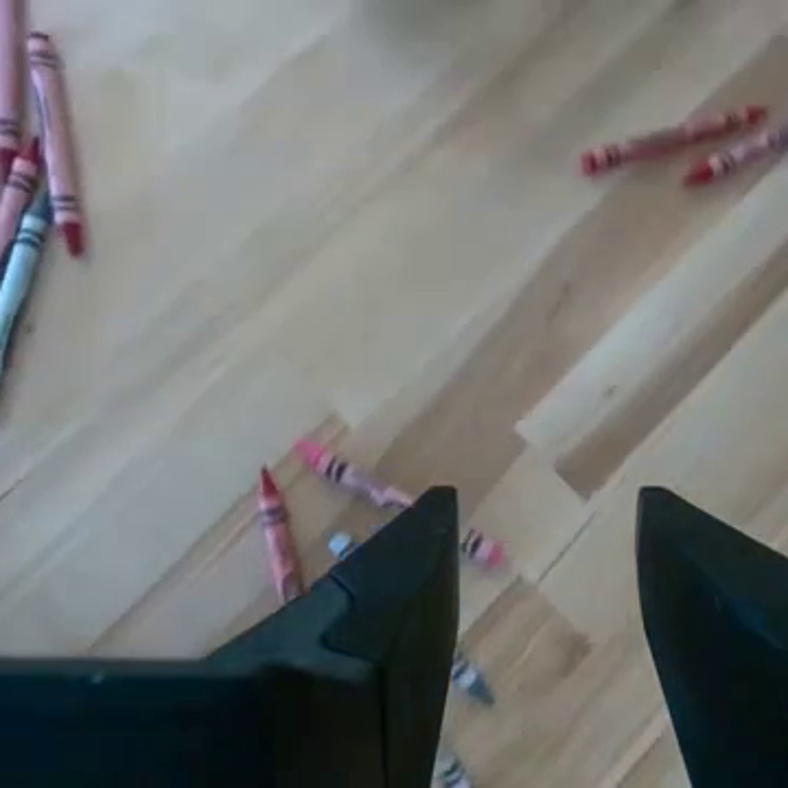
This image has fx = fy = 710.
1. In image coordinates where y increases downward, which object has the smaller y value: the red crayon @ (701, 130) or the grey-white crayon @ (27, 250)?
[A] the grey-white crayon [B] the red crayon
[B] the red crayon
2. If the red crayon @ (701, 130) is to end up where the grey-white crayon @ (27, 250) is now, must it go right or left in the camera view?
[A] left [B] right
[A] left
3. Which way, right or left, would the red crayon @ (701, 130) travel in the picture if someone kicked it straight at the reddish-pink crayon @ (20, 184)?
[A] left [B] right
[A] left
